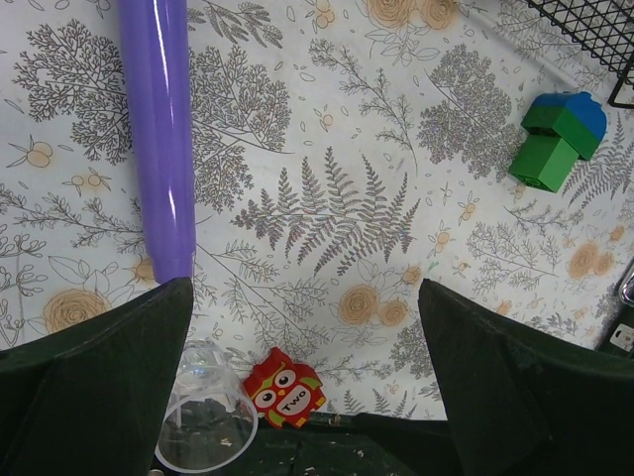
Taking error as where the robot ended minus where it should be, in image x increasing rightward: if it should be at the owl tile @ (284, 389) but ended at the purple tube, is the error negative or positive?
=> negative
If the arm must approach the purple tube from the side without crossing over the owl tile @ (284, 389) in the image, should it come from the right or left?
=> left
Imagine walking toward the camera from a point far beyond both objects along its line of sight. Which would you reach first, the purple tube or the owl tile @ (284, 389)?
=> the owl tile
